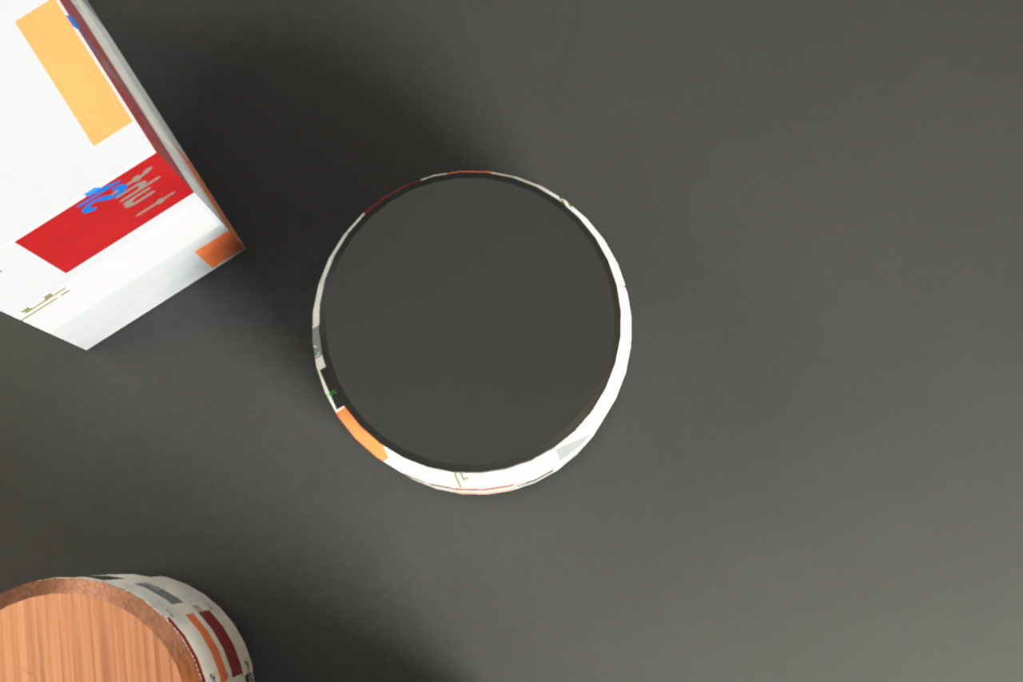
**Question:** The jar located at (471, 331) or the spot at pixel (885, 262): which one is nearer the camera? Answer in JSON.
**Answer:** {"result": "jar located at (471, 331)"}

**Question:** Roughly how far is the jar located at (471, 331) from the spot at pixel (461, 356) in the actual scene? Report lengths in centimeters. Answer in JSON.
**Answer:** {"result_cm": 0.7}

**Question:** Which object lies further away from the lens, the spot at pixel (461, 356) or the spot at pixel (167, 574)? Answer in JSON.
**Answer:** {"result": "spot at pixel (167, 574)"}

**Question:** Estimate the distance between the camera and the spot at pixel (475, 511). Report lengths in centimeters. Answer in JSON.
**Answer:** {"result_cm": 66.4}

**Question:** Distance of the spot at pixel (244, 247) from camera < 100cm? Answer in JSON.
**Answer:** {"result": true}

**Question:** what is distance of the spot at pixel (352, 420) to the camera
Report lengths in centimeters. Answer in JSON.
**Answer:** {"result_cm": 58.9}

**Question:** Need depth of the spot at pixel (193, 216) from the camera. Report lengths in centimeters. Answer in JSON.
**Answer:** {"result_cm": 59.0}

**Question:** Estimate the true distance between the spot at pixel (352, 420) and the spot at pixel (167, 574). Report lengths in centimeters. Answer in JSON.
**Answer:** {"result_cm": 10.9}

